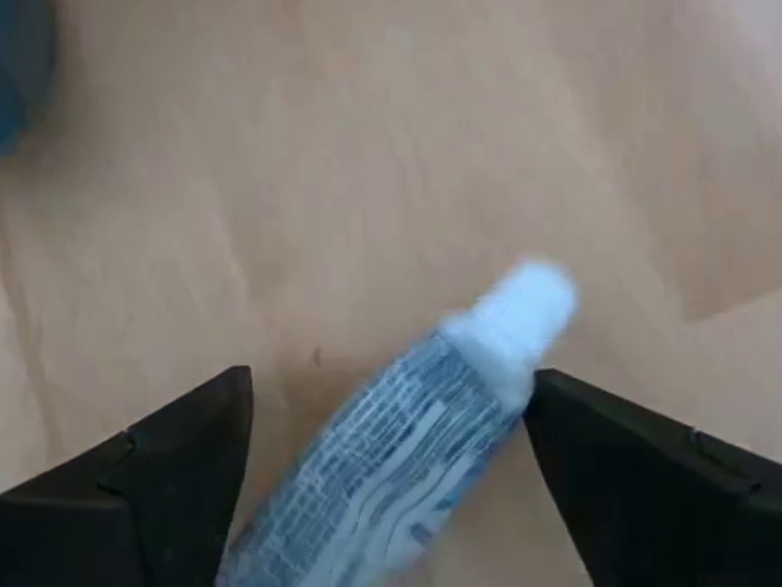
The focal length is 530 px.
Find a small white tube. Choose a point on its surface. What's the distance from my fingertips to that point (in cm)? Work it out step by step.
Where the fingertips would meet: pixel (386, 390), depth ≈ 10.9 cm
Small white tube: pixel (414, 432), depth ≈ 9.3 cm
Forward = object depth - fingertip depth = 9.3 - 10.9 = -1.6 cm
Right of the fingertips ≈ 0.3 cm
Down from the fingertips ≈ 0.5 cm
Total distance = sqrt(forward^2 + right^2 + down^2) = sqrt((-1.6)^2 + 0.3^2 + 0.5^2) = 1.7 cm
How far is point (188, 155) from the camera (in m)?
0.120
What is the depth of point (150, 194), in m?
0.118
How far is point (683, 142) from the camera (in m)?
0.127
